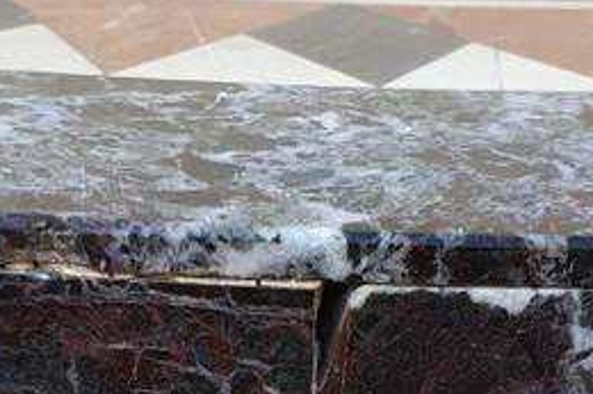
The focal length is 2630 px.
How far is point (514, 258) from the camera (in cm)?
47.5
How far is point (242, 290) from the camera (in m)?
0.475
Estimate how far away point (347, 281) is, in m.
0.476
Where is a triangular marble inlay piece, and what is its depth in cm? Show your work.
Position in the image: (240, 64)
Endpoints: (119, 71), (361, 80)
Apparent size = sqrt((361 - 119)**2 + (80 - 71)**2) = 242 px
Actual size ~ 5.5 cm
Distance = focal length * actual size / apparent size = 2630 * 5.5 / 242 = 59.8 cm
